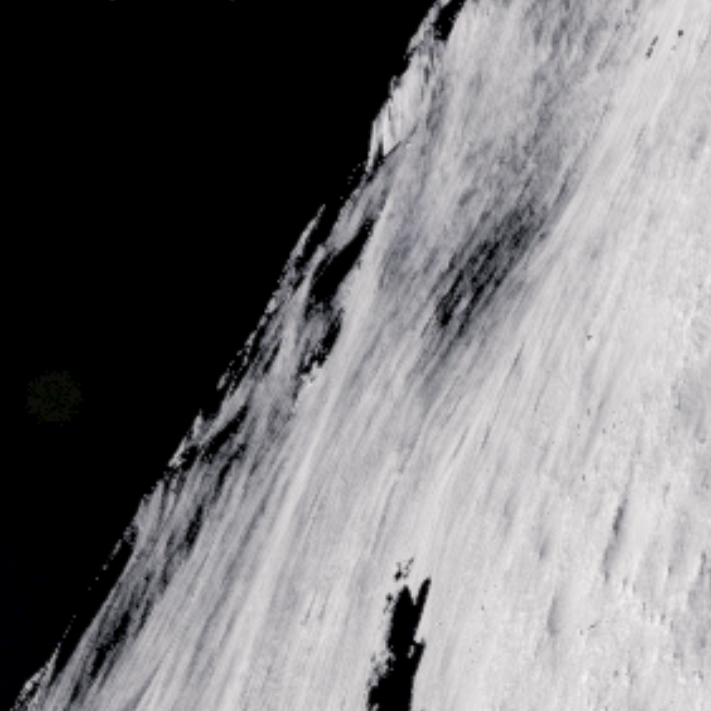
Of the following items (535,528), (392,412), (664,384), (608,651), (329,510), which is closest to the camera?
(608,651)

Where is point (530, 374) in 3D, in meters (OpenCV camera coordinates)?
(2.98, 0.30, 15.20)

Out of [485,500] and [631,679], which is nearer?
[631,679]

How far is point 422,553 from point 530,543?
9.62 meters

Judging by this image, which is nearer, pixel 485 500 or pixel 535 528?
pixel 535 528

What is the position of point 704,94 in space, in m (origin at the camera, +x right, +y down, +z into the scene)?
(4.50, -3.49, 11.56)

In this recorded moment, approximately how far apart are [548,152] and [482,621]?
43.7 meters

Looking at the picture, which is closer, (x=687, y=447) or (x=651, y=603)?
(x=651, y=603)

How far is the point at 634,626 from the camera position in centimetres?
558

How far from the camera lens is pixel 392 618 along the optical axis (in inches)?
625

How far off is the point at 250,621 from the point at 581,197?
45.0m

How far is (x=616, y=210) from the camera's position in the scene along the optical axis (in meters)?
15.4

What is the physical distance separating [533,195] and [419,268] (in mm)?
31827

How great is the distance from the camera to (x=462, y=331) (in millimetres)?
34723

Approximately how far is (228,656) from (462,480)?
5699 cm

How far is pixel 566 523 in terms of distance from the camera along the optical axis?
325 inches

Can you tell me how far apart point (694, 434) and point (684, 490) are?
0.46 metres

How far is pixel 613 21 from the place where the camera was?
55.2 meters

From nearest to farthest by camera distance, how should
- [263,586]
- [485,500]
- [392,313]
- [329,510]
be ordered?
[485,500]
[329,510]
[263,586]
[392,313]

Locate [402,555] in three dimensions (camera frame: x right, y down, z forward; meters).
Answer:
(1.07, 5.35, 22.50)

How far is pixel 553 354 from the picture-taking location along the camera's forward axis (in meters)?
13.7

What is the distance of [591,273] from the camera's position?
1420cm

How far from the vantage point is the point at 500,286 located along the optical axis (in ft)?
111
